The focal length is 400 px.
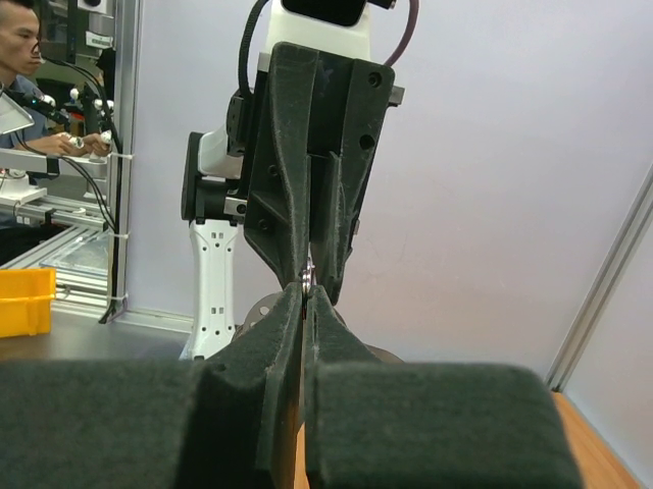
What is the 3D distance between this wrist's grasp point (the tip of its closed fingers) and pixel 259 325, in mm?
49

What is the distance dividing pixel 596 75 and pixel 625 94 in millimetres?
72

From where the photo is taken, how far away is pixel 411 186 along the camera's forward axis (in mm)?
786

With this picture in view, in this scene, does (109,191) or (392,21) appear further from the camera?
(109,191)

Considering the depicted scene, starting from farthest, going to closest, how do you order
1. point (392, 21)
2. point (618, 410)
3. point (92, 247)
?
point (92, 247) → point (618, 410) → point (392, 21)

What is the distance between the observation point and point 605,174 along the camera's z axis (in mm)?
793

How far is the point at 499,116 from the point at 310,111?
2.211 ft

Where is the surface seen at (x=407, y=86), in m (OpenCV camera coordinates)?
(0.154, -0.285, 0.723)

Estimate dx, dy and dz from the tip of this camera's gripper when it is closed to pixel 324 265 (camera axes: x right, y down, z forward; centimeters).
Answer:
(0.7, -1.0, 2.0)

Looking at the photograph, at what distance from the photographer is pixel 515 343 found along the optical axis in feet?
3.016

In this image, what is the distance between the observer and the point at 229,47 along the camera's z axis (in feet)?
2.254

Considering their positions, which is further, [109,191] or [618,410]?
[618,410]

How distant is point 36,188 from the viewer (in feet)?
4.077

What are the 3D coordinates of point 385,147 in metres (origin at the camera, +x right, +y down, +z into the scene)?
(0.118, -0.181, 0.758)

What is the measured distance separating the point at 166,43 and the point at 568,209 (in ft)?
2.748

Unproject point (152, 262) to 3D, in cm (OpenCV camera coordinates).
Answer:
(-35.3, 4.2, 81.7)

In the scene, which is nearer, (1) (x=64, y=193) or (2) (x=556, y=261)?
(2) (x=556, y=261)

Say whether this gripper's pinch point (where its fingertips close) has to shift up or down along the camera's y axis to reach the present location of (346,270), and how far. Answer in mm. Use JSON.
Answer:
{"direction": "down", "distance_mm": 41}

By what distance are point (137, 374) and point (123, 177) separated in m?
0.796

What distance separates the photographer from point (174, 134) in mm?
734

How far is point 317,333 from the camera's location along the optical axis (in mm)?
95

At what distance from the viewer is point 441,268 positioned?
0.848 m

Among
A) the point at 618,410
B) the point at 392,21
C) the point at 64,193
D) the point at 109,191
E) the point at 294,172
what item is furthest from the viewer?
the point at 64,193

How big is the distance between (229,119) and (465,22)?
54.4cm

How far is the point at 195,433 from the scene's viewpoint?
0.033 meters

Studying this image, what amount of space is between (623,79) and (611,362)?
56.3 centimetres

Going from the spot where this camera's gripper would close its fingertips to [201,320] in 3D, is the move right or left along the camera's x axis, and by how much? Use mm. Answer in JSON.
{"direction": "left", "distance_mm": 154}
